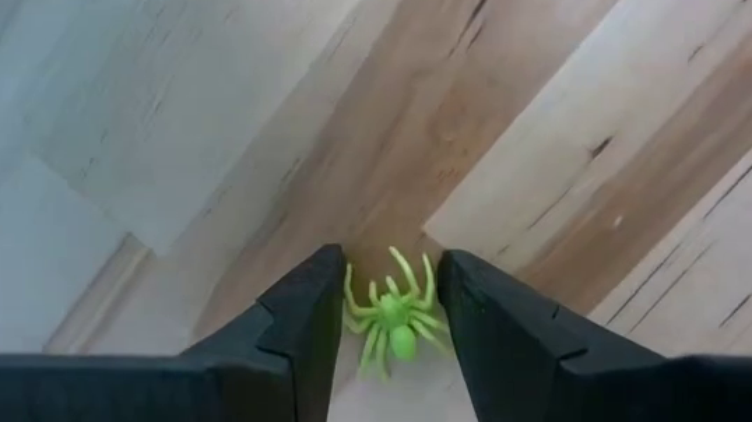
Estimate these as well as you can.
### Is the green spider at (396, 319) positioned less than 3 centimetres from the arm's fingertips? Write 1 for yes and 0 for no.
1

